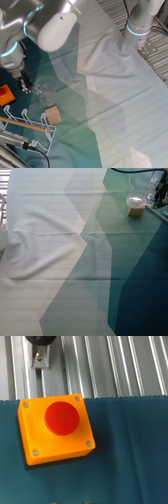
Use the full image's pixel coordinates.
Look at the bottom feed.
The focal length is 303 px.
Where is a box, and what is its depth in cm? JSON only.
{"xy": [56, 430], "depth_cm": 32.5}
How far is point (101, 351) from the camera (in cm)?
47.7
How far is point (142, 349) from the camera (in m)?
0.499
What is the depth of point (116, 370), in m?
0.473
